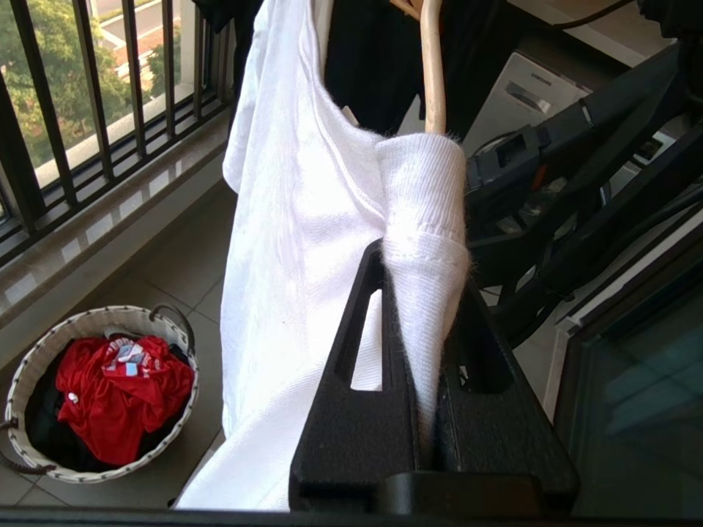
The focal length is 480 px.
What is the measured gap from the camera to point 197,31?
1.403 metres

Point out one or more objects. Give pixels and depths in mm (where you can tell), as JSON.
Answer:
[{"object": "garment", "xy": [293, 219]}, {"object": "laundry basket", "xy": [28, 359], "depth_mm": 995}]

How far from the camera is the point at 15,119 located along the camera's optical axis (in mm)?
1017

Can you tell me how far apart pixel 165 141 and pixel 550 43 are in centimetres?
122.6

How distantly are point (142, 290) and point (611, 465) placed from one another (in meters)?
1.628

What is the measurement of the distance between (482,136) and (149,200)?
1.061m

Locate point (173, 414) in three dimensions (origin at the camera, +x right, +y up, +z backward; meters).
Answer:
(-0.382, -0.325, -1.022)

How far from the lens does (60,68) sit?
1.122 m

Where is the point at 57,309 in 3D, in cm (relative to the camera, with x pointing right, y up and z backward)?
(-77.3, -12.1, -126.4)

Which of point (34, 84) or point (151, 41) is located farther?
point (151, 41)

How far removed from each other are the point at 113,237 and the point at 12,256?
0.236 metres

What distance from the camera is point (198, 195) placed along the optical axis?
5.366 feet

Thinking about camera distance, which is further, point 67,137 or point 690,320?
point 690,320

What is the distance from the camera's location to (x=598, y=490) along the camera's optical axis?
4.914 ft

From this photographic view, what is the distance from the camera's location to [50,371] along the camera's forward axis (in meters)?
1.044

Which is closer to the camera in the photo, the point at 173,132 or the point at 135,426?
the point at 135,426

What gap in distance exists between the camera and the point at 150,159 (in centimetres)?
143.0

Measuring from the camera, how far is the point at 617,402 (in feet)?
5.505
